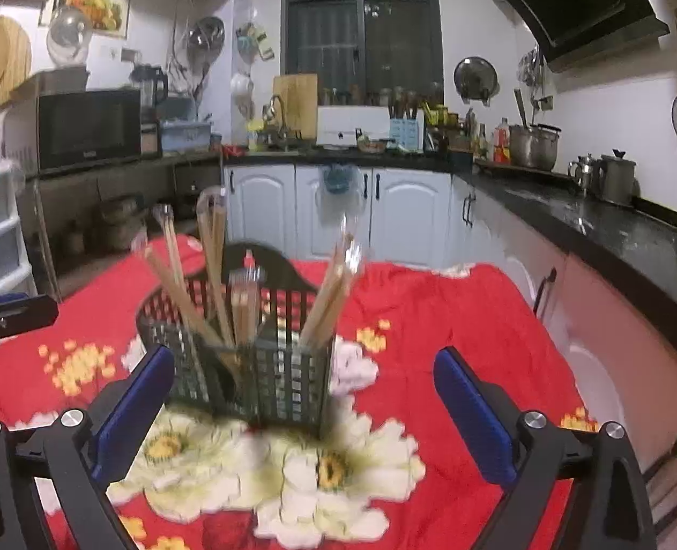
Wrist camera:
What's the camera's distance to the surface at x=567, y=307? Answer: about 425 millimetres
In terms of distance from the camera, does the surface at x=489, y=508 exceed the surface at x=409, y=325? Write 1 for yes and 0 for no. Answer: 0
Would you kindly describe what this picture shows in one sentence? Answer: A dark slotted basket holding bundles of wooden sticks stands on a flowered red cloth between a robot gripper's fingers, with kitchen cabinets, a dark countertop and cookware in the background.
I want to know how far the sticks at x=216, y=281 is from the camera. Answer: about 289 millimetres
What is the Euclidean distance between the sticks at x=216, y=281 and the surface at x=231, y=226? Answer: about 1694 millimetres
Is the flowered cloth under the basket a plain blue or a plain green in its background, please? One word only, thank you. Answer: Red
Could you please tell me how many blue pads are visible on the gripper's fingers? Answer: There are two blue pads, one on each finger.
